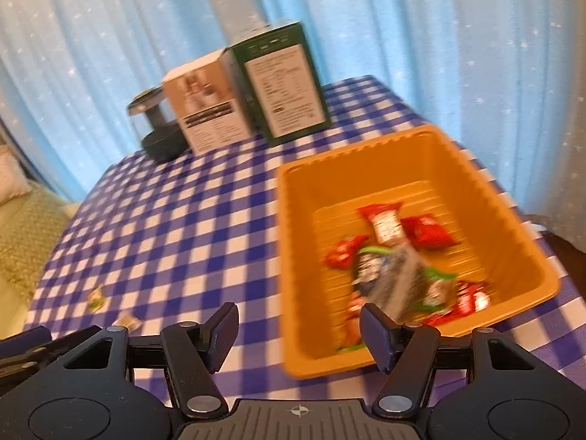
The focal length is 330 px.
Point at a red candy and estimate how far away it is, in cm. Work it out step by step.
Position in the image: (339, 257)
Opposite edges: (334, 267), (354, 235)
Size in pixels = √((354 - 334)² + (267 - 235)²) = 38 px
Physical size ≈ 4.1 cm
Distance = focal length × physical size / size in pixels = 330 × 4.1 / 38 = 35.6 cm
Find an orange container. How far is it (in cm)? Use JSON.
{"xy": [417, 168], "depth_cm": 39.9}
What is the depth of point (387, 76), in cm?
78.4
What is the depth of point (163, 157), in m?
0.704
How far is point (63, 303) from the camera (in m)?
0.451
